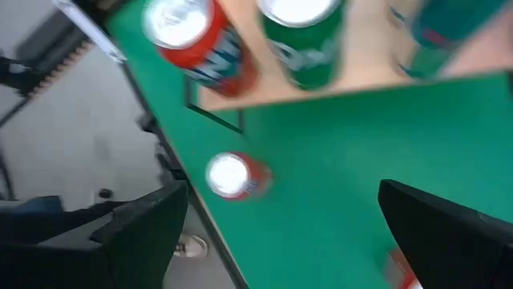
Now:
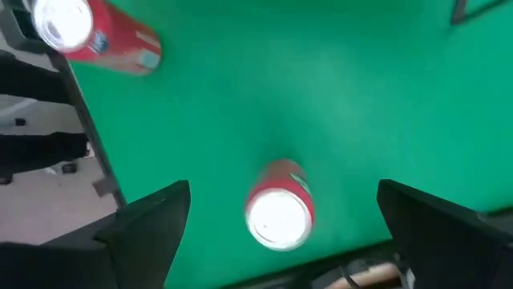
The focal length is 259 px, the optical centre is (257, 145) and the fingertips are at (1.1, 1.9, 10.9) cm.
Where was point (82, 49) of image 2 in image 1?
[242, 193]
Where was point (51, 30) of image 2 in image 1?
[217, 184]
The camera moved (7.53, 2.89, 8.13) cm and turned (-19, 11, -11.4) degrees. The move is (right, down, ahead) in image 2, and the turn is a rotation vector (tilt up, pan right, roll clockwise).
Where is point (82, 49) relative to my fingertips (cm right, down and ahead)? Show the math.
Same point in image 1: (242, 193)
Lens distortion: small
With the camera's turn undone = (242, 193) rotated by (19, -11, 11.4) degrees = (190, 98)
Disparity in x = 190 − 82 = 108 px
Pixels from centre = 190 − 257 = -67 px
Depth = (focal length × move right − pixels from centre × move ahead) / disparity = (259 × 7.53 − (-67) × 8.13) / 108 = (1950.27 − (-544.71)) / 108 = 2494.98 / 108 = 23.1 cm
Right of the camera ≈ -15.9 cm
Down from the camera ≈ -8.7 cm
Offset = (right, down, depth) − fingertips = (-15.9, -8.7, 23.1) − (1.1, 1.9, 10.9) = (-17.0, -10.6, 12.2) cm
Between the fingers? no
